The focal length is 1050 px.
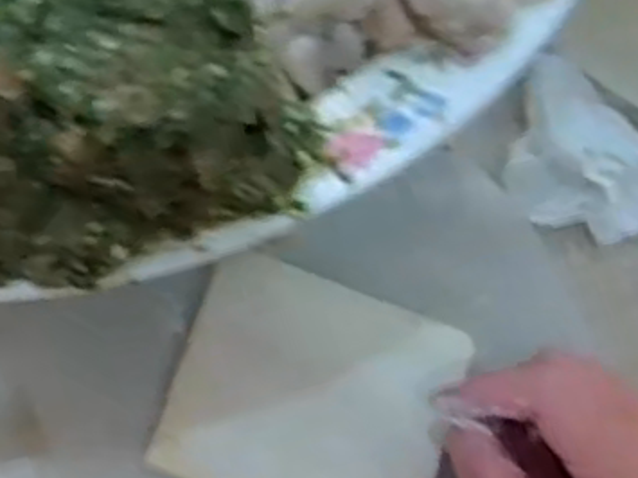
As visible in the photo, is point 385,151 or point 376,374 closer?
point 385,151

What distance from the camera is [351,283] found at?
1.397 ft

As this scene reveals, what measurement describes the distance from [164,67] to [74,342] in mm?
147

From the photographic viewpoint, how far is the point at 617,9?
417mm

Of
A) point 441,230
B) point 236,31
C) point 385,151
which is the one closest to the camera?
point 236,31

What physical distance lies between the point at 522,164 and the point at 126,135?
223 millimetres

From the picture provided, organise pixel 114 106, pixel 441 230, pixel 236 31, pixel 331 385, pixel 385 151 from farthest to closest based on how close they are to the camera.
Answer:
pixel 441 230
pixel 331 385
pixel 385 151
pixel 236 31
pixel 114 106

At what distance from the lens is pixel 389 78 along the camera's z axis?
345 mm

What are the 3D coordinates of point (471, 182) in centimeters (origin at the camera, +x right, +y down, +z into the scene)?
(5.9, -2.2, 44.5)

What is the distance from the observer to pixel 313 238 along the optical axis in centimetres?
42.7

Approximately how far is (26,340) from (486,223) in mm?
188

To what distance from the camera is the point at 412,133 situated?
33.3 cm

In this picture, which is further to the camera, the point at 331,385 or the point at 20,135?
the point at 331,385

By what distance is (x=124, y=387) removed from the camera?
379 mm

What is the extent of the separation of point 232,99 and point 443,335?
0.540 ft

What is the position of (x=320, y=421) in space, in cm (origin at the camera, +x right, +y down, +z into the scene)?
(0.0, 6.7, 38.8)

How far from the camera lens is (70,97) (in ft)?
0.835

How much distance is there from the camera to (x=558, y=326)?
426 millimetres

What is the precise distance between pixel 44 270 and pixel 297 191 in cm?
7.9

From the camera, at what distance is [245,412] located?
15.20 inches

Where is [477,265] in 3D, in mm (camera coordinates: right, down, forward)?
(60, 11, 433)

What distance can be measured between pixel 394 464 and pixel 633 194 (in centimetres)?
14.2

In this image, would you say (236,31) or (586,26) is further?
(586,26)
